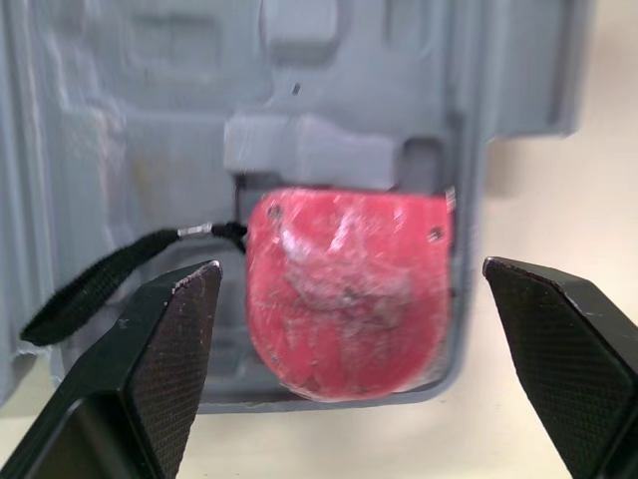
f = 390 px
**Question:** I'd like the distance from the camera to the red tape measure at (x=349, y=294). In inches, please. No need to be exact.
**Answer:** Measured from the camera, the red tape measure at (x=349, y=294) is 4 in away.

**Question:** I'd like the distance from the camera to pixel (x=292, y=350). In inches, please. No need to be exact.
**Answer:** Measured from the camera, pixel (x=292, y=350) is 4 in away.

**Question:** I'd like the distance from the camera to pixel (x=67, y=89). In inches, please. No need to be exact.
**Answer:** Measured from the camera, pixel (x=67, y=89) is 4 in away.

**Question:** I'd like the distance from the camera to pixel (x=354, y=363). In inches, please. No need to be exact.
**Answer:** Measured from the camera, pixel (x=354, y=363) is 4 in away.

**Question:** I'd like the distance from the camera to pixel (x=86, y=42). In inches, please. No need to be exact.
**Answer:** Measured from the camera, pixel (x=86, y=42) is 4 in away.

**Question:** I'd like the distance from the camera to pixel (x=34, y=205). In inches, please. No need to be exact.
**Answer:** Measured from the camera, pixel (x=34, y=205) is 4 in away.

